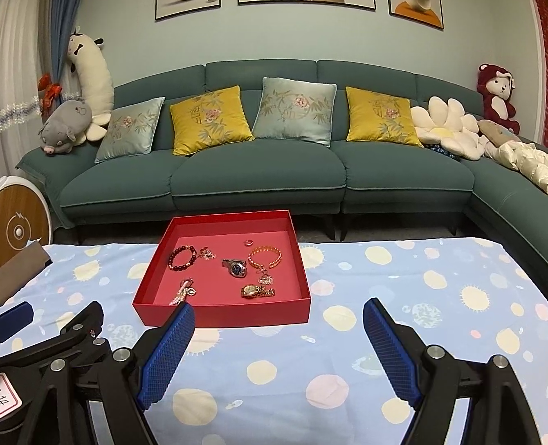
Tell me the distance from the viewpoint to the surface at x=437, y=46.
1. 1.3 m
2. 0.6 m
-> 1. 1.3 m
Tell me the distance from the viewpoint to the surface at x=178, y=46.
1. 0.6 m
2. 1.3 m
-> 2. 1.3 m
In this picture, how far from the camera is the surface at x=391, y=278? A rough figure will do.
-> 0.4 m
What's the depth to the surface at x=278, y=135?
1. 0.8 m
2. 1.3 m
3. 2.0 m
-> 2. 1.3 m
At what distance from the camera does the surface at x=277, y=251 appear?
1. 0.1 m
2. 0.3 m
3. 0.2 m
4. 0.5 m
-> 4. 0.5 m
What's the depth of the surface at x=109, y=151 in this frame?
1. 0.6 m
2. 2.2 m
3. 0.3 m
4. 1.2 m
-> 4. 1.2 m
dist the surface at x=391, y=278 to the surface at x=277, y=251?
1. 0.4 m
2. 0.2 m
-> 2. 0.2 m
